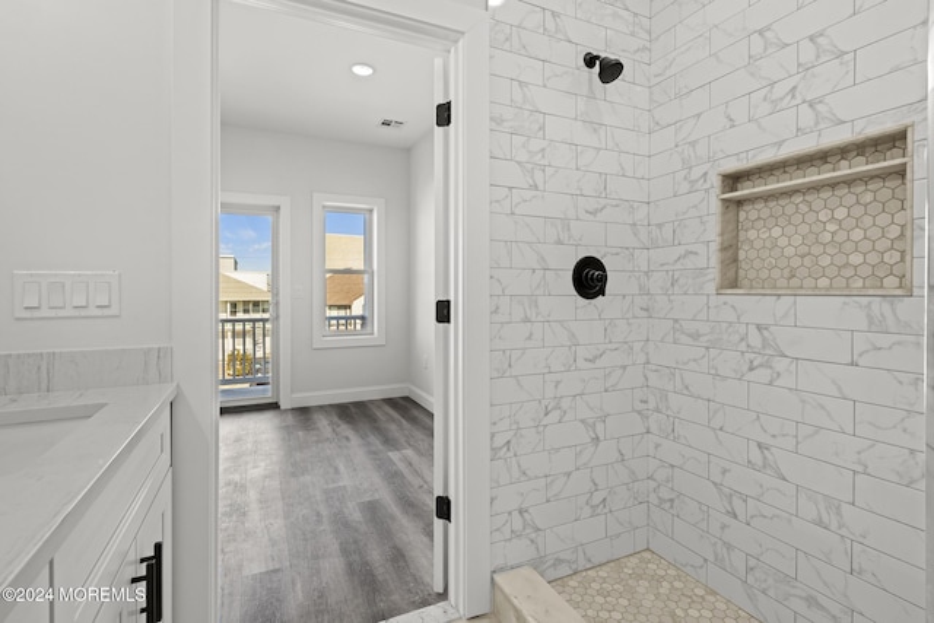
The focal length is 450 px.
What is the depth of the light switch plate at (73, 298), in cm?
126.2
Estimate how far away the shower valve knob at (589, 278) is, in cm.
191.9
